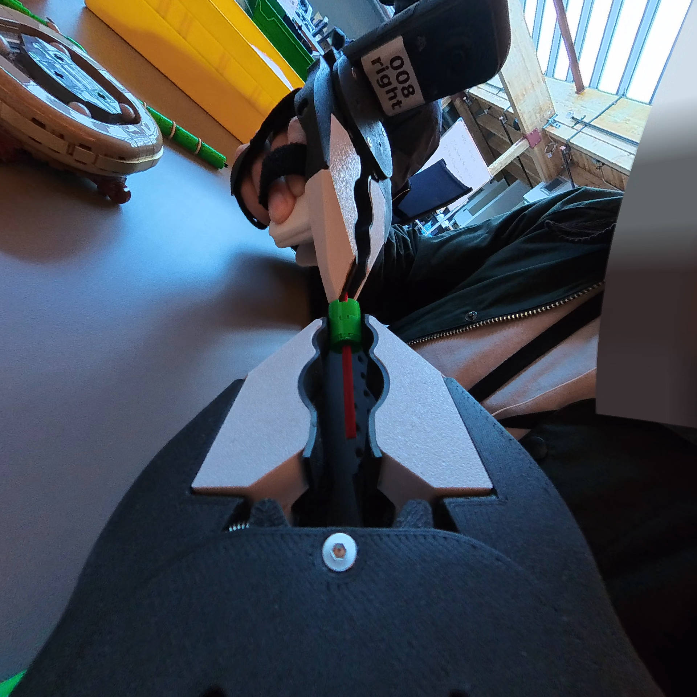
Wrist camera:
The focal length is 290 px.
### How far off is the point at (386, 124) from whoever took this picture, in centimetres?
Looks like 90.2cm.

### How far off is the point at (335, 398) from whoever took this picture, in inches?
9.9in or so.

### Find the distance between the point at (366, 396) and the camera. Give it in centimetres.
It's about 28.5cm away.

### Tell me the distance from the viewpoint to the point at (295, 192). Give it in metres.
0.170m or so.

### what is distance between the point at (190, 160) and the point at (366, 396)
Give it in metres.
Roughly 0.316m in a straight line.

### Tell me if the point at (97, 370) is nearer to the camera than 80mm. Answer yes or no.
No

